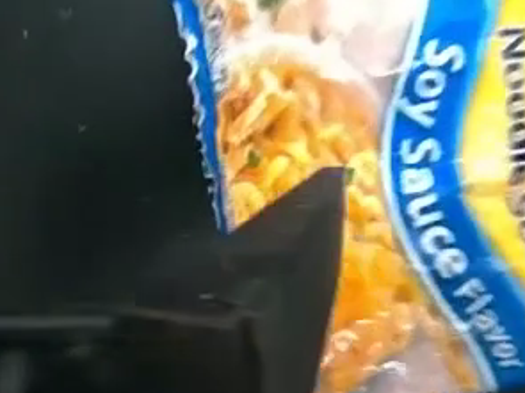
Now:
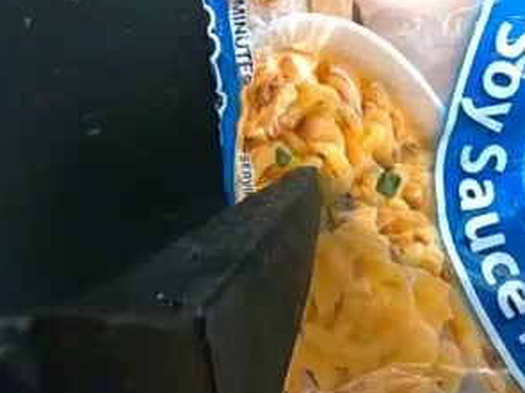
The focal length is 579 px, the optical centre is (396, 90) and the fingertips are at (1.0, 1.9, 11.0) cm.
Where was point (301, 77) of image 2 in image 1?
[269, 88]
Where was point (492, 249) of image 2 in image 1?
[431, 224]
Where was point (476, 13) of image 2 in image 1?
[408, 31]
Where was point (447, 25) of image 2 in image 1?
[387, 42]
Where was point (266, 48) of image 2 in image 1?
[238, 66]
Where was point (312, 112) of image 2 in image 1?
[279, 118]
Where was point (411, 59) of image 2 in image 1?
[359, 70]
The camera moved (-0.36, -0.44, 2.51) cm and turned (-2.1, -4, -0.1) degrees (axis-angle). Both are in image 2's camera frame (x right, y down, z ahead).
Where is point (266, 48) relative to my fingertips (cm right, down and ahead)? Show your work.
Match in image 1: (238, 66)
Lens distortion: small, but the shift is too small to rely on once the turn is undone
Depth by eye ~ 10.1 cm
Right of the camera = (x - centre x) * depth / focal length = (266 - 396) * 10.1 / 579 = -2.3 cm
Down from the camera = (y - centre y) * depth / focal length = (48 - 90) * 10.1 / 579 = -0.7 cm
From the fingertips = (right, down, depth) - fingertips = (-2.3, -0.7, 10.1) - (1.0, 1.9, 11.0) = (-3.3, -2.6, -0.9) cm
Between the fingers? no
